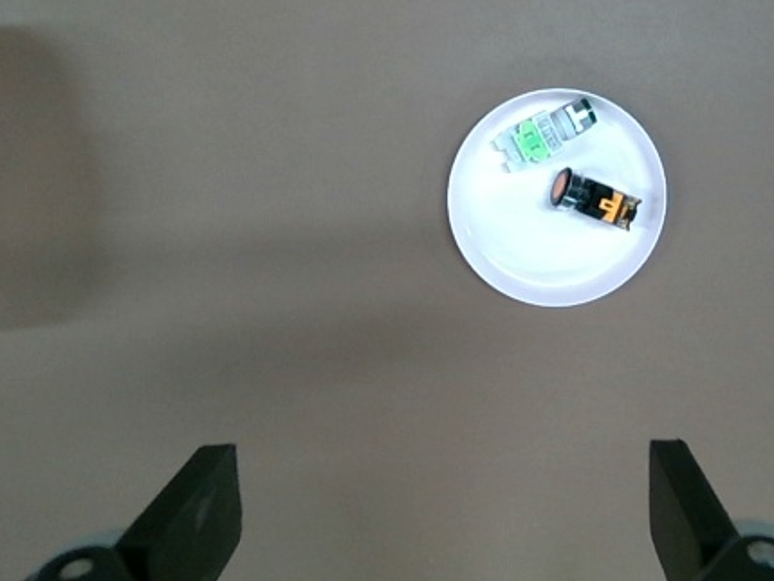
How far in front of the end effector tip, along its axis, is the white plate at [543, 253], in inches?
17.4 in
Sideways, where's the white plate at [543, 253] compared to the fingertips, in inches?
right 2.4 in
